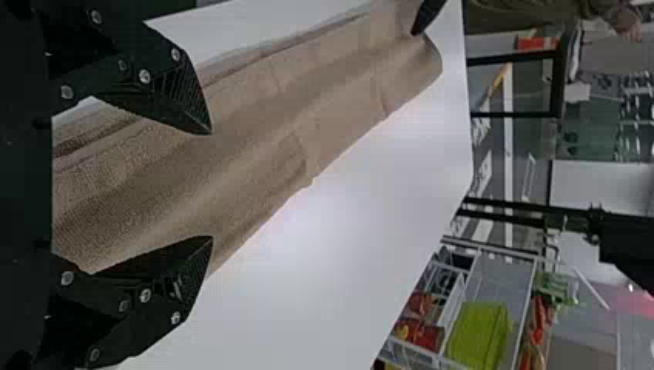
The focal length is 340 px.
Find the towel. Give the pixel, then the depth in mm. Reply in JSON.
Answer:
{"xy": [255, 145], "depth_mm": 322}

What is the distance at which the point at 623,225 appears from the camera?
5.645ft

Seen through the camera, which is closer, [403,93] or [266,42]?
[266,42]

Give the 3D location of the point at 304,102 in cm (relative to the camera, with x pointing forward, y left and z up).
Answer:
(37.1, 3.0, 9.0)

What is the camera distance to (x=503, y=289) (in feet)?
6.21

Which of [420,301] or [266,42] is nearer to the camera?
[266,42]

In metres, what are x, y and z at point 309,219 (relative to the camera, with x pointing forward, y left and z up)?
(0.438, 0.030, -0.047)

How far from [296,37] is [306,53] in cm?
2.0

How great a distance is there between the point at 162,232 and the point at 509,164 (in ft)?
20.54

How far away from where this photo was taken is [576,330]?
199.7 centimetres

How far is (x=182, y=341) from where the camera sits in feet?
1.02

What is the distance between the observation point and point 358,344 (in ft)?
1.84

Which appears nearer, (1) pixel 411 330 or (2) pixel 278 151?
(2) pixel 278 151

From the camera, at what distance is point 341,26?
0.42 m

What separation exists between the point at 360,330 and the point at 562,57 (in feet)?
5.38

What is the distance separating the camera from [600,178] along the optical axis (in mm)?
9142

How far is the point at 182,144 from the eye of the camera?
282 mm

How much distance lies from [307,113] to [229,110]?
9.2 cm
